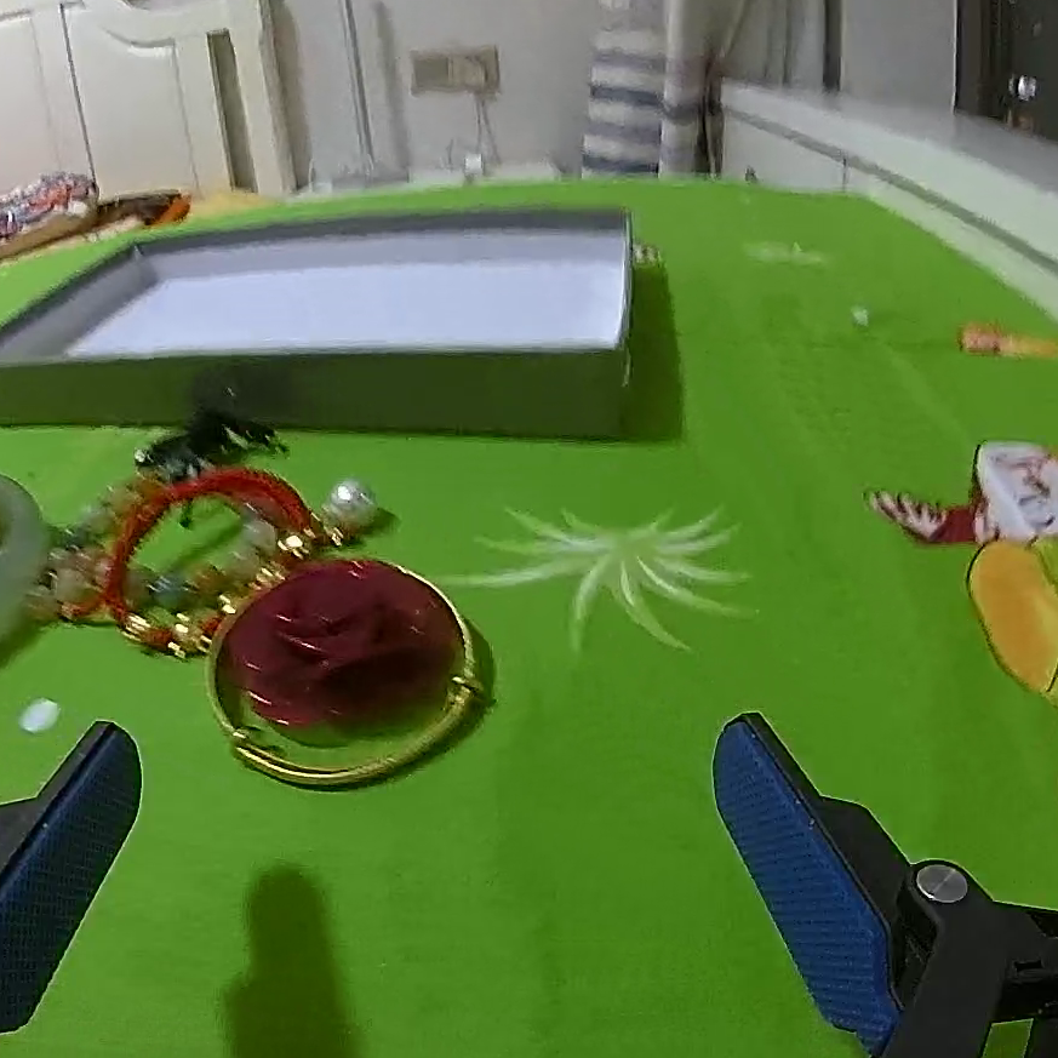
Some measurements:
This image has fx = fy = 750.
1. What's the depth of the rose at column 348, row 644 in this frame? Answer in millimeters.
154mm
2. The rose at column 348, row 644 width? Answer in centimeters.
4.8cm
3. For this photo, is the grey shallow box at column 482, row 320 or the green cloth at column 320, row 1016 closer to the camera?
the green cloth
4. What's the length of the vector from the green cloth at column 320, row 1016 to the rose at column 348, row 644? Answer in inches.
3.0in
